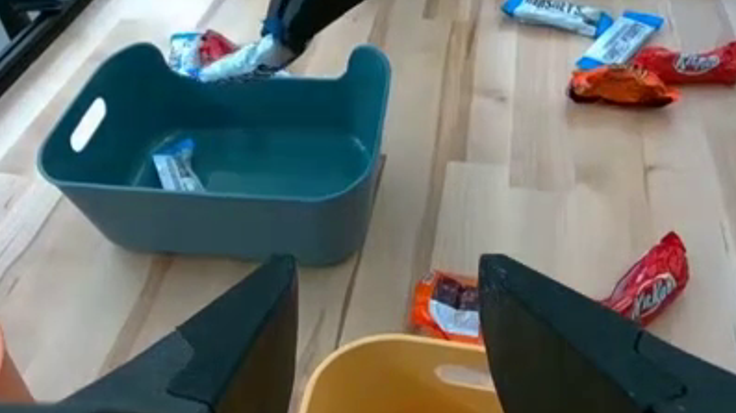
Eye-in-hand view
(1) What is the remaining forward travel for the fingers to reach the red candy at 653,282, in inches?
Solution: 7.3
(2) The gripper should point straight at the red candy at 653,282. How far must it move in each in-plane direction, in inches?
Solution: 6.3 right / 4.3 down
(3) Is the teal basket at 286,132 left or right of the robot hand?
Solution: left
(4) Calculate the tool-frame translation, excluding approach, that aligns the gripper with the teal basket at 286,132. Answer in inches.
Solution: 1.9 left / 2.7 down
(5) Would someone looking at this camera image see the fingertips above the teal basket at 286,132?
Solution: no
